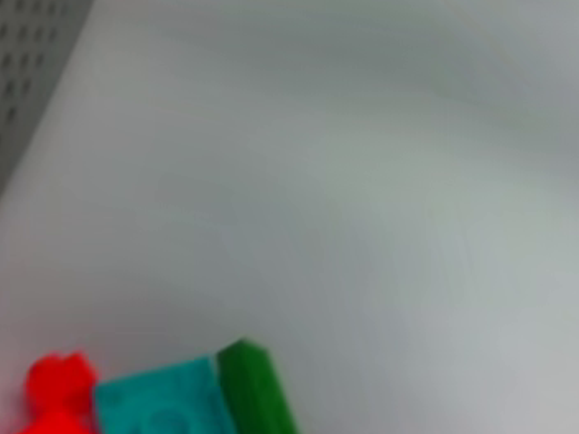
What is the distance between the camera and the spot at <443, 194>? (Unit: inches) 12.5
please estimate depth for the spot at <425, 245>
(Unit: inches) 12.0
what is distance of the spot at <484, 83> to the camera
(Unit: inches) 13.8
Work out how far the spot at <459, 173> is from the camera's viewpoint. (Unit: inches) 12.8
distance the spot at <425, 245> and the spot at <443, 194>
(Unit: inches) 0.8
